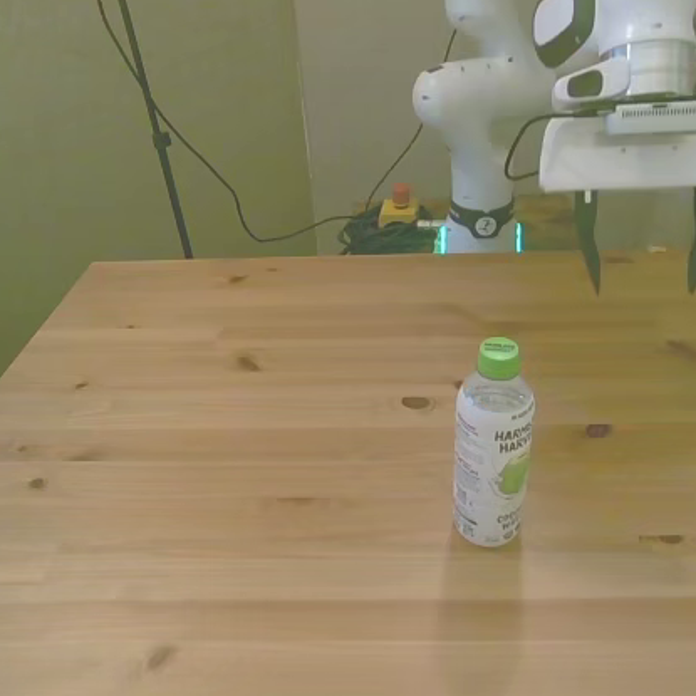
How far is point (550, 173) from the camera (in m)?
0.628
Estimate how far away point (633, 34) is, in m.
0.581
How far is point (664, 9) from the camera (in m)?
0.573
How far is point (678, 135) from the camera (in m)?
0.604
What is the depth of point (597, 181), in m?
0.621
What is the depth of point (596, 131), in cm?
61.8
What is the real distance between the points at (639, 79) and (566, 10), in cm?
11.8
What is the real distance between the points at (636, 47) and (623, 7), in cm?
4.0
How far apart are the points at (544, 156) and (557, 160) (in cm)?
1.3
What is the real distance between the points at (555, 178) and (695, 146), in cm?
12.5
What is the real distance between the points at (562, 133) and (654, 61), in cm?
9.7
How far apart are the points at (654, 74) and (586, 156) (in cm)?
9.0
